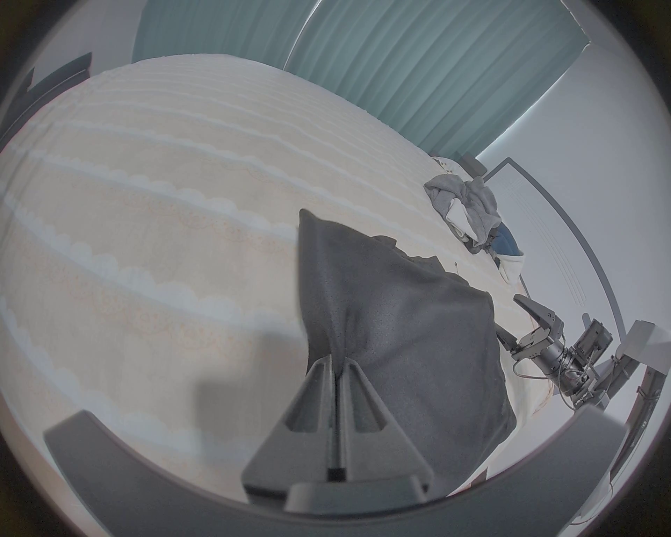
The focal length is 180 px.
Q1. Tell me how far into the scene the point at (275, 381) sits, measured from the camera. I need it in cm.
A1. Approx. 9.1 centimetres

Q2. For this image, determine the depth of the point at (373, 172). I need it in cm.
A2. Approx. 30.7 centimetres

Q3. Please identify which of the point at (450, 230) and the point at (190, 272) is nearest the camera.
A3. The point at (190, 272)

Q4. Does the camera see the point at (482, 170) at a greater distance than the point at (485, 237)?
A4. Yes

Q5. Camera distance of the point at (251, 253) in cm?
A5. Approx. 12.2 centimetres

